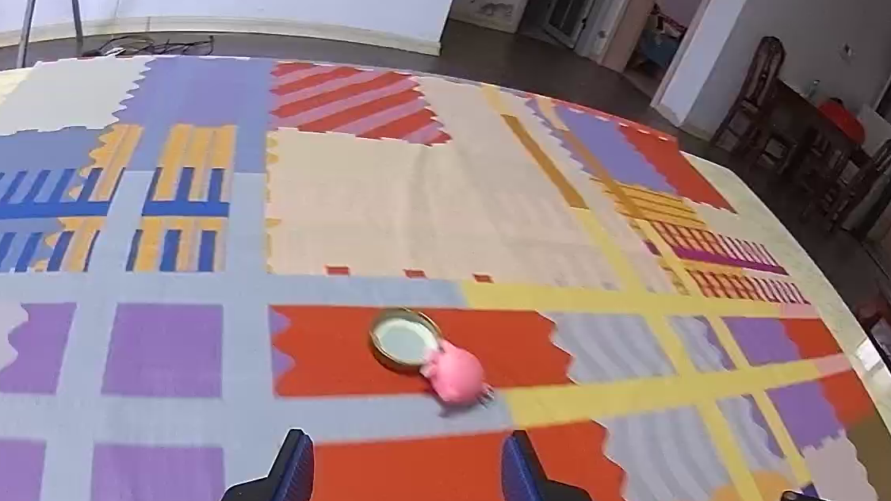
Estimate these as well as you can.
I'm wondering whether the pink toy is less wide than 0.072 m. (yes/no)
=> yes
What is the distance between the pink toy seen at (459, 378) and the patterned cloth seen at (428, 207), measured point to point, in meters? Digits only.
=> 0.18
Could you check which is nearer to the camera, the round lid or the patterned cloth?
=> round lid
